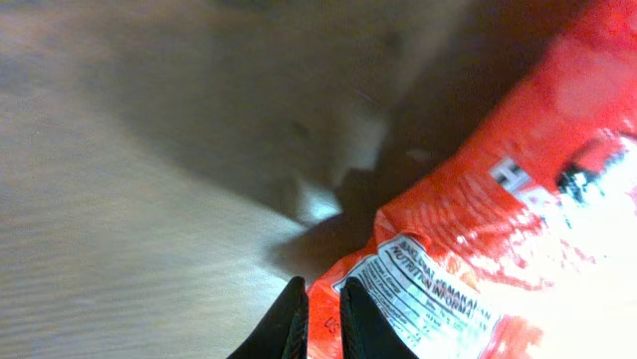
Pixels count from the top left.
The estimated depth of pixel (171, 164) from the camera is 11 centimetres.
The estimated depth of pixel (507, 302) from the camera is 10 centimetres.
The estimated depth of pixel (315, 78) from the camera is 10 centimetres.
The estimated depth of pixel (191, 322) from the camera is 13 centimetres.
The estimated depth of pixel (123, 151) from the camera is 11 centimetres.
The estimated depth of pixel (411, 112) from the camera is 10 centimetres.
Seen from the camera, pixel (80, 217) lies at a depth of 12 centimetres.
